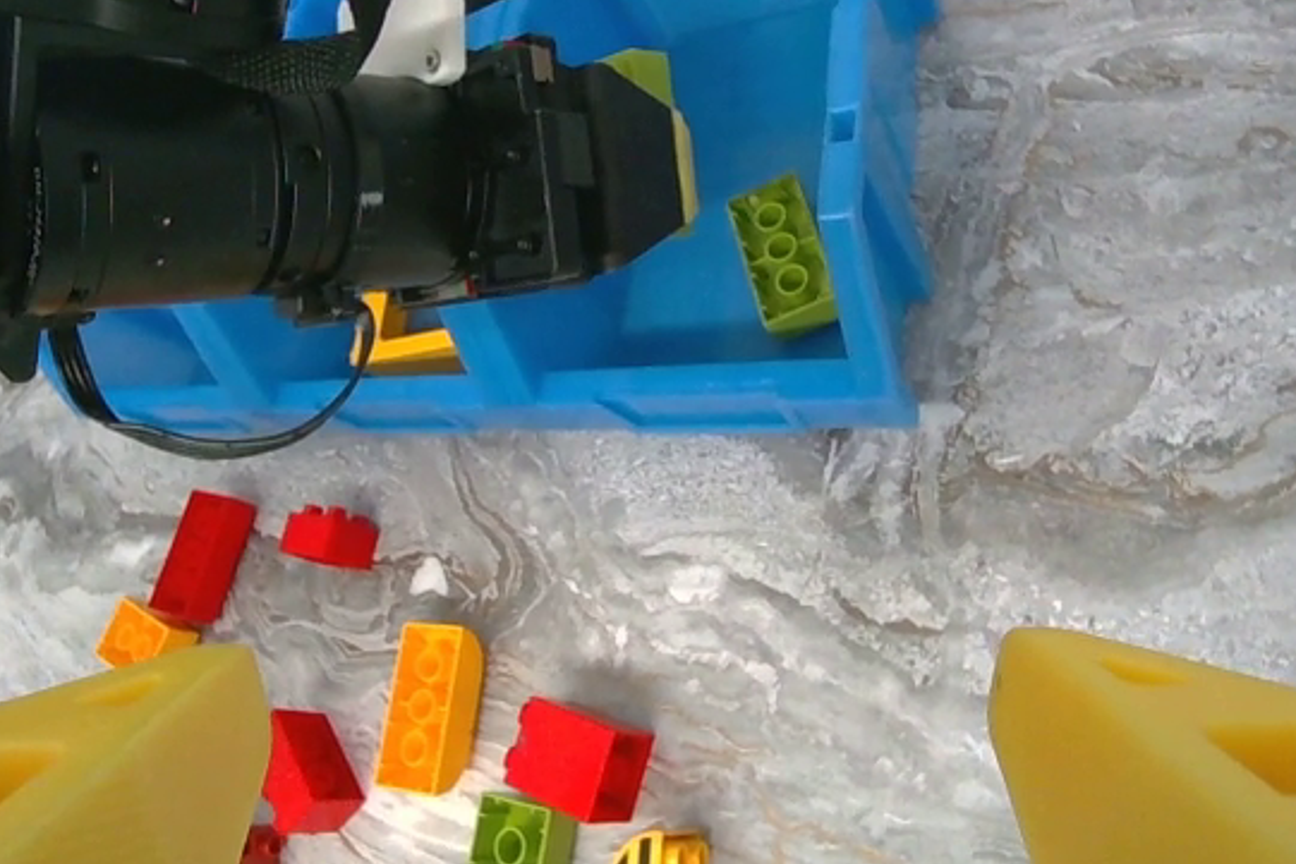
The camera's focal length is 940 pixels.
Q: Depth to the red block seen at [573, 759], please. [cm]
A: 32.5 cm
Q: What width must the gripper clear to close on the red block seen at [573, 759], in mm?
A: 33 mm
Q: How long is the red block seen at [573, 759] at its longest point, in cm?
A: 4.7 cm
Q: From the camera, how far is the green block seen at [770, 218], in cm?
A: 39.2 cm
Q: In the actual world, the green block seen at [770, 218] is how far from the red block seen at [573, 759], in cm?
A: 22.2 cm
